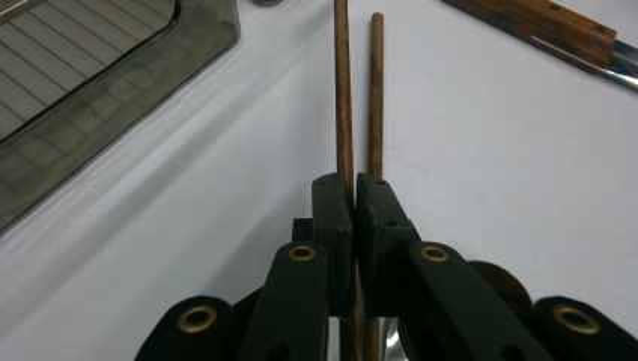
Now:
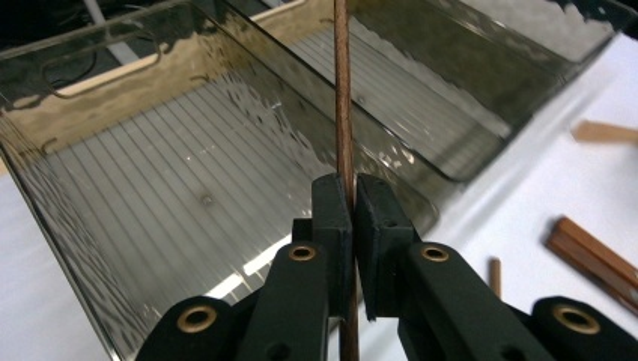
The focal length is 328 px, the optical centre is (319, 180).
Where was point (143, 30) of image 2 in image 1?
out of view
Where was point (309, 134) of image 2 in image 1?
out of view
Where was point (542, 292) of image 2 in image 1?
[440, 47]
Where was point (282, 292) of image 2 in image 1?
on the gripper
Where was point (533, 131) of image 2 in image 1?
out of view
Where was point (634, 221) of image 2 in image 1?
out of view
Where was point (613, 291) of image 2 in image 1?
[524, 30]
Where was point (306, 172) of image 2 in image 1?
out of view
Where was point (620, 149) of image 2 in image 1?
out of view
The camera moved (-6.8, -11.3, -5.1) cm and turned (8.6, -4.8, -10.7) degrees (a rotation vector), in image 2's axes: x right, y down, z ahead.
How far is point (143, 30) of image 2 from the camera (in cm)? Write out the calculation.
In image 1: out of view, so can't triangulate
Depth by eye ≈ 25.7 cm
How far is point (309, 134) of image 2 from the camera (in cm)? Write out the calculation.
In image 1: out of view, so can't triangulate
Depth by eye ≈ 23.1 cm
